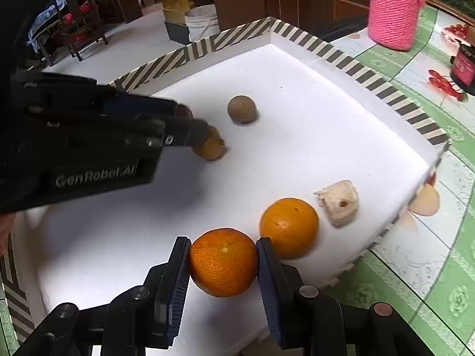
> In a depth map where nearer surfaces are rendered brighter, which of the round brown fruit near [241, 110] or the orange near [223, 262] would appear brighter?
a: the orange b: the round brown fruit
a
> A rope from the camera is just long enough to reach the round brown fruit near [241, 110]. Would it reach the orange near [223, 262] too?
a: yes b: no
a
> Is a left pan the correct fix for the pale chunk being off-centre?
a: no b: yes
a
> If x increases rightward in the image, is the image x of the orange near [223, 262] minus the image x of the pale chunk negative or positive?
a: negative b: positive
a
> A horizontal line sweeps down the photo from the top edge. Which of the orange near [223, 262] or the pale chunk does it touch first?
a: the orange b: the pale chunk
b
